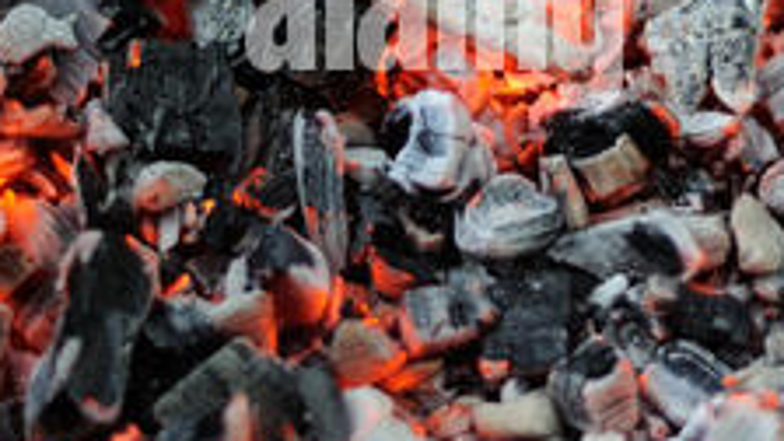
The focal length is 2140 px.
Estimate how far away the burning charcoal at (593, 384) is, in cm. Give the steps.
Edges: (594, 337), (593, 430)
Actual size ≈ 2.9 cm
Size in pixels = √((594 − 593)² + (430 − 337)²) = 93 px
Distance = focal length × actual size ÷ size in pixels = 2140 × 2.9 ÷ 93 = 66.7 cm
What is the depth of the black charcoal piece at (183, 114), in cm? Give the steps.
Edges: (105, 106), (242, 106)
Actual size ≈ 4.6 cm
Size in pixels = 242 − 105 = 137 px
Distance = focal length × actual size ÷ size in pixels = 2140 × 4.6 ÷ 137 = 71.9 cm
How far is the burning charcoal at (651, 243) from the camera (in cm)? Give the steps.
Edges: (549, 249), (731, 248)
Actual size ≈ 6.0 cm
Size in pixels = √((731 − 549)² + (249 − 248)²) = 182 px
Distance = focal length × actual size ÷ size in pixels = 2140 × 6.0 ÷ 182 = 70.5 cm
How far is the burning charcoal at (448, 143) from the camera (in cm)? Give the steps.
Edges: (441, 89), (441, 196)
Actual size ≈ 3.6 cm
Size in pixels = 196 − 89 = 107 px
Distance = focal length × actual size ÷ size in pixels = 2140 × 3.6 ÷ 107 = 72.0 cm
